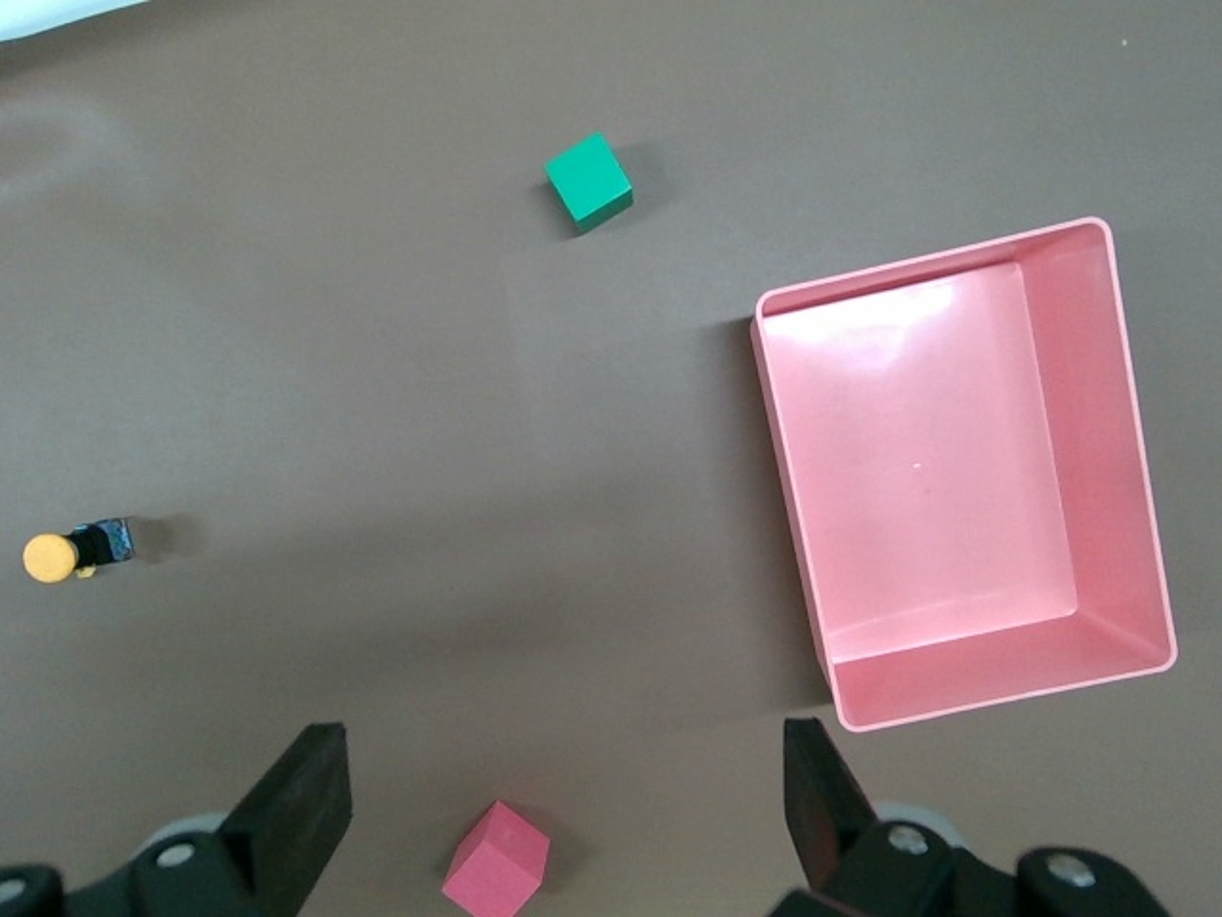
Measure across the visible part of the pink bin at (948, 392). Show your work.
True size ~ 25.1 cm
Edges: (788, 513), (1140, 441)
Size in the image = sqrt((1140 - 788)**2 + (513 - 441)**2) = 359 px
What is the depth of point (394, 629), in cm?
63.8
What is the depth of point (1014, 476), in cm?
60.5
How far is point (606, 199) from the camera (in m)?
0.55
